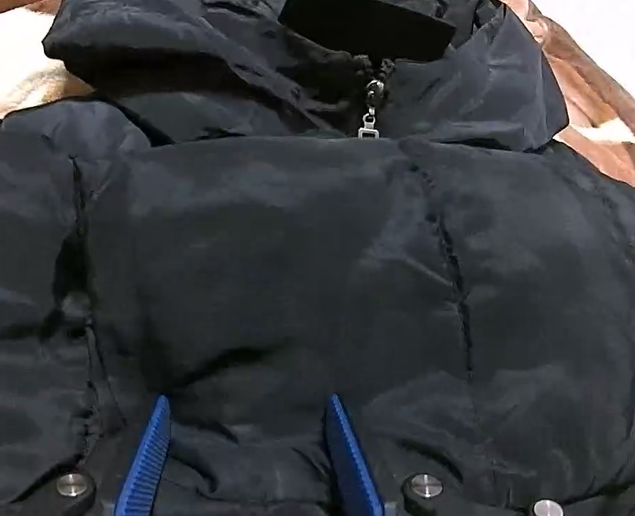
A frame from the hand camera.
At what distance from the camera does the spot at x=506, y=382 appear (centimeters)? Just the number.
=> 12
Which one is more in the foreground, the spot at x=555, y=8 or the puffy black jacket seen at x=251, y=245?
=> puffy black jacket seen at x=251, y=245
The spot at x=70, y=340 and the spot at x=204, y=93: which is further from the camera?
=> spot at x=204, y=93
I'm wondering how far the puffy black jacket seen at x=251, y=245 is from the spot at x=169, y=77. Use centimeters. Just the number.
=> 11
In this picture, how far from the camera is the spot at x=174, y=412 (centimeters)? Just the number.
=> 10
